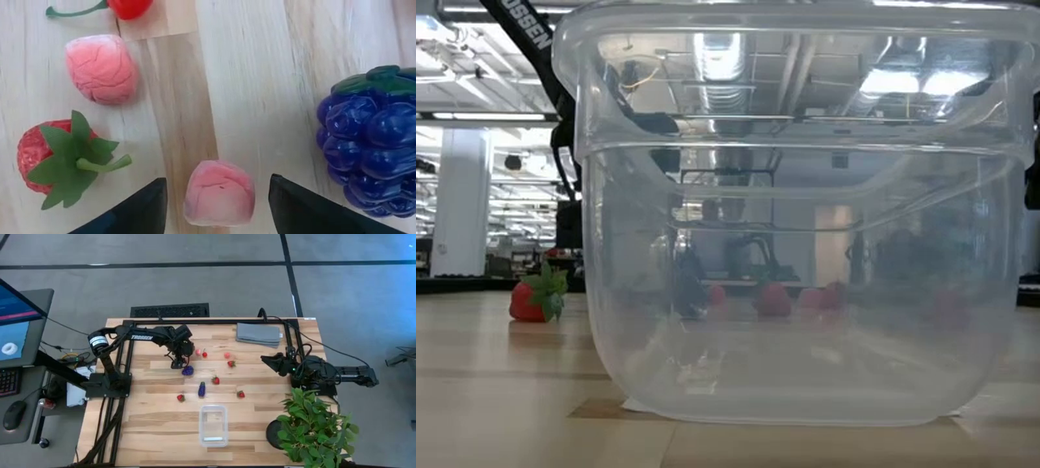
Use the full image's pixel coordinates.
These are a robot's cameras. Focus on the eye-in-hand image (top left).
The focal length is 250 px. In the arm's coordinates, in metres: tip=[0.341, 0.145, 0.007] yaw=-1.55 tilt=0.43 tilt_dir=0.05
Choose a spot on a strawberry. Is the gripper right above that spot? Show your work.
Strawberry: pixel (58, 156)
Going straight down, the gripper lands at: (216, 187)
Error right in the picture ≈ -0.060 m
Error up in the picture ≈ 0.013 m
Picture right, in the arm's axes = (cos(yaw), sin(yaw)) = (cos(-1.55), sin(-1.55)) = (0.021, -1.000)
Picture up, in the arm's axes = (-sin(yaw), cos(yaw)) = (1.000, 0.021)
Move = error right · picture right + error up · picture up = -0.060 · (0.021, -1.000) + 0.013 · (1.000, 0.021) = (0.012, 0.060) m
New position = tip + move = (0.341, 0.145) + (0.012, 0.060) = (0.353, 0.205) m
Length of the move = √(0.012² + 0.060²) = 0.061 m
Lined up (within 0.02 m)? 0.061 ≥ 0.02, so no
